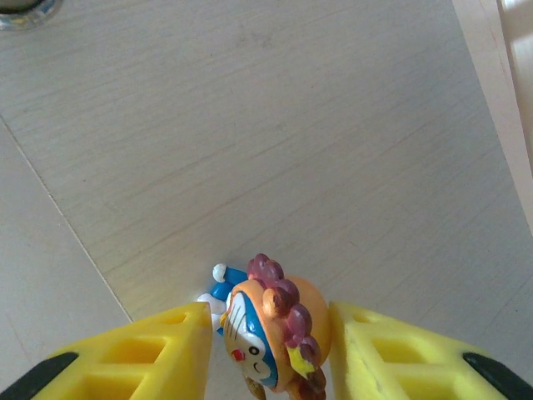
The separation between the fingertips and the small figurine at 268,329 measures 18 mm.
